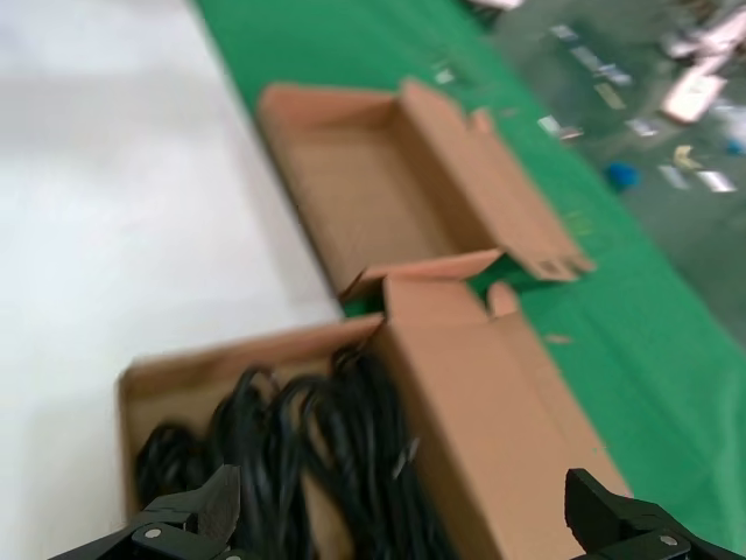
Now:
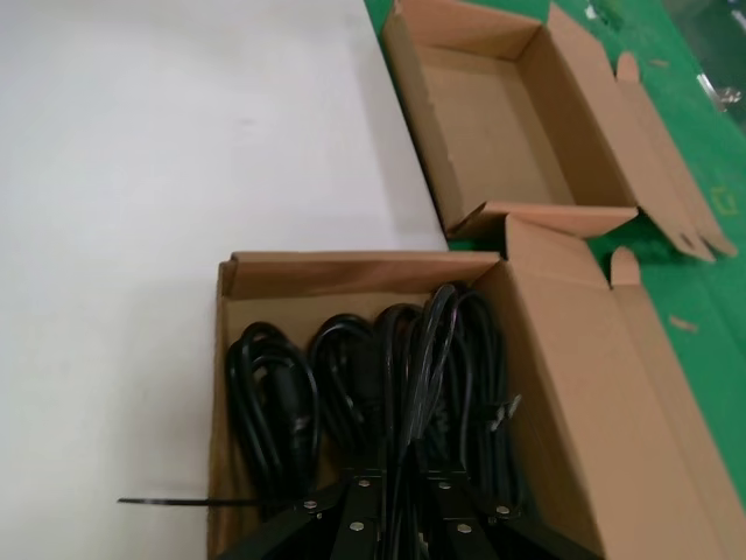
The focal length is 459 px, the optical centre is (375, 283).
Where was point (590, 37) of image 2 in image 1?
[445, 100]
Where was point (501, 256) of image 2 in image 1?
[384, 316]
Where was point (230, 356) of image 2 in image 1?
[138, 463]
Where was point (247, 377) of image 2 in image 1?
[158, 479]
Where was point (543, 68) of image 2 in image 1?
[407, 133]
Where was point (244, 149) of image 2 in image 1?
[132, 253]
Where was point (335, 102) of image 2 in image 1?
[217, 193]
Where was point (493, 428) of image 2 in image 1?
[396, 475]
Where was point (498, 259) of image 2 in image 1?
[381, 320]
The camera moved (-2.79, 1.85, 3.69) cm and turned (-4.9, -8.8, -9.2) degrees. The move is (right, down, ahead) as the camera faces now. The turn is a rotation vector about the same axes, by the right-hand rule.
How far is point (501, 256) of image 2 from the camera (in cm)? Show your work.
Match in image 1: (384, 316)
Lens distortion: small
Corrected for the turn = (384, 316) rotated by (4.9, 8.8, 9.2) degrees = (453, 284)
Parallax in x = 453 - 501 = -48 px
Pixels from centre = 453 - 375 = 78 px
Depth = (focal length * move right - pixels from centre * move ahead) / parallax = (459 * (-2.79) - 78 * 3.69) / (-48) = (-1280.61 - 287.82) / (-48) = -1568.43 / (-48) = 32.7 cm
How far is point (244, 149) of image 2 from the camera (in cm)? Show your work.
Match in image 1: (132, 253)
Lens distortion: small
Corrected for the turn = (132, 253) rotated by (4.9, 8.8, 9.2) degrees = (224, 185)
Parallax in y = 185 - 149 = 36 px
Pixels from centre = 185 - 283 = -98 px
Depth = (focal length * move down - pixels from centre * move ahead) / parallax = (459 * 1.85 - (-98) * 3.69) / 36 = (849.15 - (-361.62)) / 36 = 1210.77 / 36 = 33.6 cm
